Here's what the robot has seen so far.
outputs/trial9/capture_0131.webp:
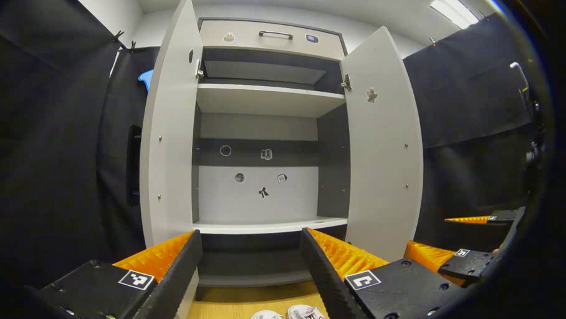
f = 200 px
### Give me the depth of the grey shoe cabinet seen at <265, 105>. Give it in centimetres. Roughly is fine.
The camera depth at the grey shoe cabinet seen at <265, 105> is 66 cm.

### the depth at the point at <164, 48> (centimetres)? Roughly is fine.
From the viewpoint of this photo, the point at <164, 48> is 22 cm away.

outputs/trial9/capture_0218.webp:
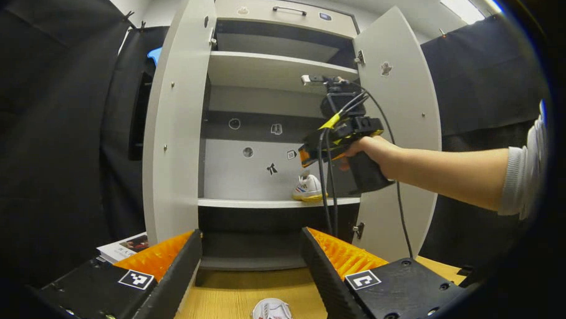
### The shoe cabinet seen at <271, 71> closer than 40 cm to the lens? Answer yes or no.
no

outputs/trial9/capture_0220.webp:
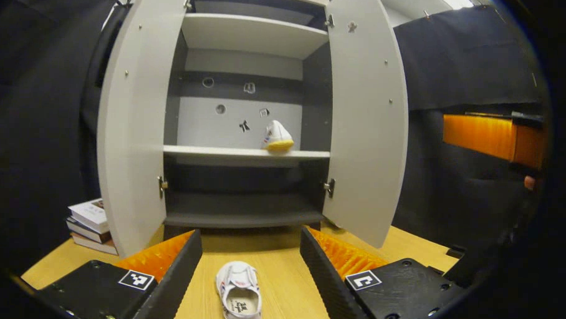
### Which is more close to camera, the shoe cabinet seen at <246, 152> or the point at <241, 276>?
Comparing how far the shoe cabinet seen at <246, 152> and the point at <241, 276> are from the camera, the nearer is the point at <241, 276>.

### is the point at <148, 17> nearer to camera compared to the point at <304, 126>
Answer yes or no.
yes

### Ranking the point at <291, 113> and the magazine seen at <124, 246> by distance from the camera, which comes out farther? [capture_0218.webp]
Of the point at <291, 113> and the magazine seen at <124, 246>, the one farther from the camera is the point at <291, 113>.

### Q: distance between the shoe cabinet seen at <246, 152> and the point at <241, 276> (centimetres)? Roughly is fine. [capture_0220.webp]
Straight-line distance, the shoe cabinet seen at <246, 152> to the point at <241, 276>: 32 cm.

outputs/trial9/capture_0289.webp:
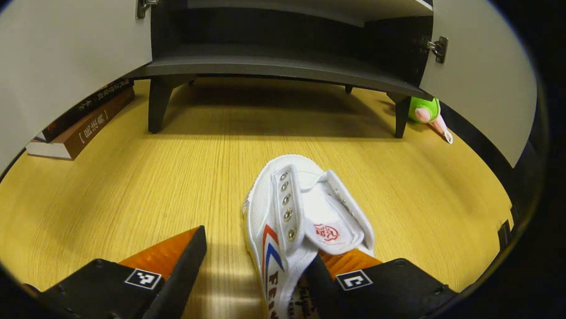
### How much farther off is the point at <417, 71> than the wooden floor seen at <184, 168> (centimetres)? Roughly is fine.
From the viewpoint, the point at <417, 71> is farther than the wooden floor seen at <184, 168> by approximately 5 cm.

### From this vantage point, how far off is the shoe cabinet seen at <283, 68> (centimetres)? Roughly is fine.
The depth of the shoe cabinet seen at <283, 68> is 22 cm.

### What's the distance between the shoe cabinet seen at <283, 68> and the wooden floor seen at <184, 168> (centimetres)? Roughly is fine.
The actual distance between the shoe cabinet seen at <283, 68> and the wooden floor seen at <184, 168> is close to 18 cm.

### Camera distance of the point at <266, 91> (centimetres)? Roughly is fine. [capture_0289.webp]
The point at <266, 91> lies at roughly 43 cm from the camera.

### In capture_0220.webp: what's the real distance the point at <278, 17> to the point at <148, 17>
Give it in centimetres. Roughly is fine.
As the crow flies, the point at <278, 17> to the point at <148, 17> is 58 cm.

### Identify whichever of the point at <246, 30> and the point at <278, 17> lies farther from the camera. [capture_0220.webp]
Comparing the point at <278, 17> and the point at <246, 30>, the more distant object is the point at <278, 17>.

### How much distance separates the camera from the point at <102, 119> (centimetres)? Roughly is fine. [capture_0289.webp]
The point at <102, 119> lies at roughly 24 cm from the camera.

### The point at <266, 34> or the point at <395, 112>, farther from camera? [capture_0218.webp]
Between the point at <395, 112> and the point at <266, 34>, the one that lies farther from the camera is the point at <266, 34>.

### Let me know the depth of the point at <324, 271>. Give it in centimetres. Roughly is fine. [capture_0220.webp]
The distance from the camera to the point at <324, 271> is 10 cm.

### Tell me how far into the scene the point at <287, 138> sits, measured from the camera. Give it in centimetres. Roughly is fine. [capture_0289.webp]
The camera is separated from the point at <287, 138> by 30 cm.

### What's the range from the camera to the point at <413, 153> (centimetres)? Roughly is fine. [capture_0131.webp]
The z-distance from the camera to the point at <413, 153> is 34 cm.

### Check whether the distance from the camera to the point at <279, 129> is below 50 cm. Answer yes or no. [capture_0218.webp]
no

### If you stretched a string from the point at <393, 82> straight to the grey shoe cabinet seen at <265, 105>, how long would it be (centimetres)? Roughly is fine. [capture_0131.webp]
The vector from the point at <393, 82> to the grey shoe cabinet seen at <265, 105> has a length of 43 cm.

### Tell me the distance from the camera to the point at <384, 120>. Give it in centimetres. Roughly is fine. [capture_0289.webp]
Looking through the camera, the point at <384, 120> is about 41 cm away.

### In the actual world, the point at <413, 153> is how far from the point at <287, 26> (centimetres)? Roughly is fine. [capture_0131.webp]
The 3D distance between the point at <413, 153> and the point at <287, 26> comes to 60 cm.

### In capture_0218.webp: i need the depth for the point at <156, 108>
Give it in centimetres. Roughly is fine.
Seen from the camera, the point at <156, 108> lies at a depth of 19 cm.

